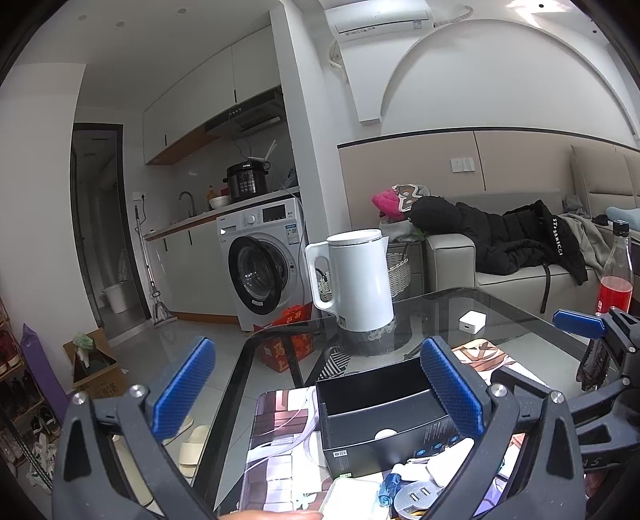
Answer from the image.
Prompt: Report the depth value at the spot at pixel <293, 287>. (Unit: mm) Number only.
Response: 1429

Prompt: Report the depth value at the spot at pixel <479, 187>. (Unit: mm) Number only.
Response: 1393

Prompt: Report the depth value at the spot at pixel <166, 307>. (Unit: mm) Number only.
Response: 2139

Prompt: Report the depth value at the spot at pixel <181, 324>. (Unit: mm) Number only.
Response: 1962

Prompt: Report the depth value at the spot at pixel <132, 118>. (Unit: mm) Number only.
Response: 1728

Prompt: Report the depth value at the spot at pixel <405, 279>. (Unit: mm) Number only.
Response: 1160

